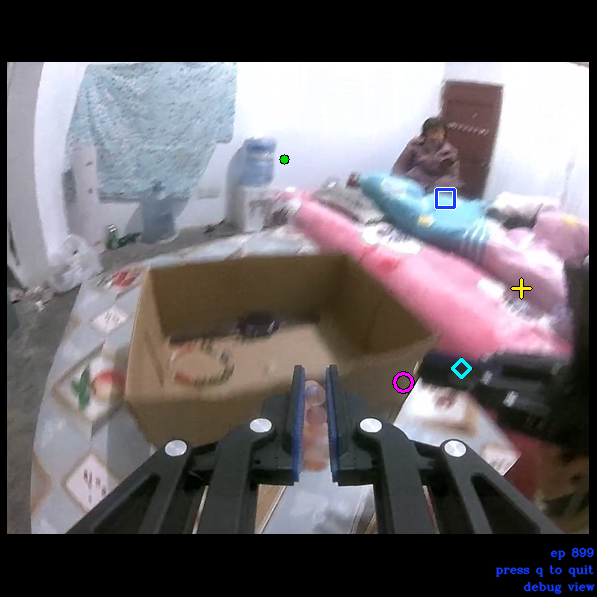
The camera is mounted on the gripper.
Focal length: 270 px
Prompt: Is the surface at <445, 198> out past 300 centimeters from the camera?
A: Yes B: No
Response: B

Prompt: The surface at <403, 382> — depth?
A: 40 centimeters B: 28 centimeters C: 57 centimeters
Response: B

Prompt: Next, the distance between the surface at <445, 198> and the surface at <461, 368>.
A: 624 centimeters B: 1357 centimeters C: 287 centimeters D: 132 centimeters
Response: D

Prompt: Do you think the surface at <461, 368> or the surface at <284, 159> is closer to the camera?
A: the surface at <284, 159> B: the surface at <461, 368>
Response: B

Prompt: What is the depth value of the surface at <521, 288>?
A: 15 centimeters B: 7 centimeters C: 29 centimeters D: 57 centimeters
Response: D

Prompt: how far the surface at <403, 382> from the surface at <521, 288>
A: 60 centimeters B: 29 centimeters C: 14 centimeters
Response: A

